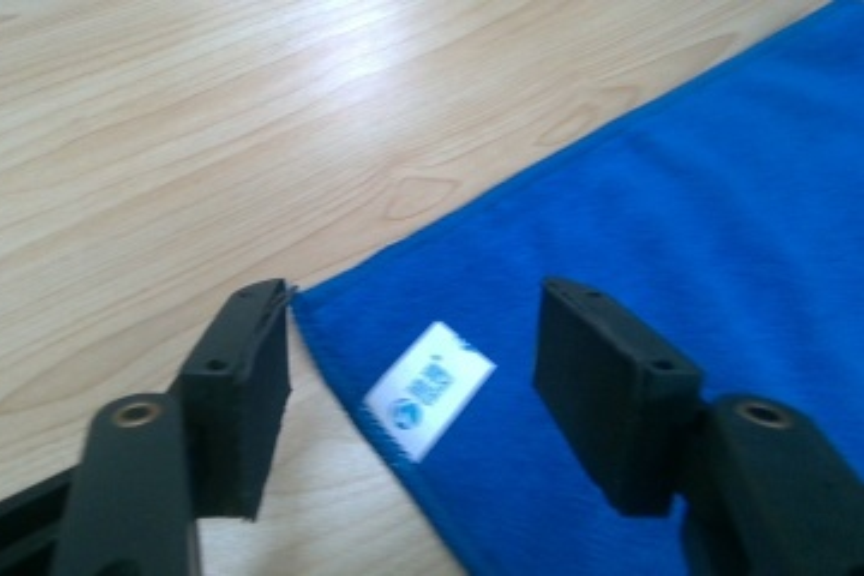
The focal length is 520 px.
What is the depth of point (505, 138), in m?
0.196
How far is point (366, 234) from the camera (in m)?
0.170
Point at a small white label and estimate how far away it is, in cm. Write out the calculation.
Pixel: (418, 397)
Edge pixels: (389, 432), (464, 342)
Apparent size = √((464 − 389)² + (432 − 342)²) = 117 px
True size ≈ 3.4 cm
Depth = focal length × true size ÷ apparent size = 520 × 3.4 ÷ 117 = 15.1 cm
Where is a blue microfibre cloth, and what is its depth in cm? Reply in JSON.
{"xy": [694, 210], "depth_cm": 18.1}
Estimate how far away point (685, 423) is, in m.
0.071
